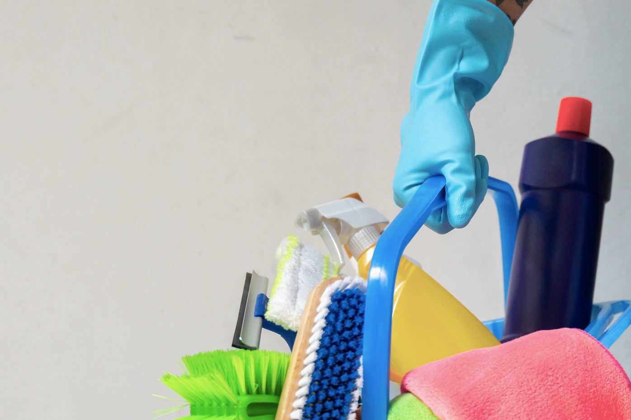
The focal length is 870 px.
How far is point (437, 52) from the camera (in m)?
0.928
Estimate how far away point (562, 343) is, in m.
0.694
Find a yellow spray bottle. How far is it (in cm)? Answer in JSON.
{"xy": [413, 289], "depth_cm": 85.2}
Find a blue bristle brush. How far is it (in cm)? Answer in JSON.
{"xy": [317, 403], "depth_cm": 63.6}
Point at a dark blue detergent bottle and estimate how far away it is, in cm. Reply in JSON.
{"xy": [559, 225], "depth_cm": 87.5}
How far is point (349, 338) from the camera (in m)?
0.669
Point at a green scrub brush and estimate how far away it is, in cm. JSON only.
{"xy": [224, 406], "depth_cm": 63.2}
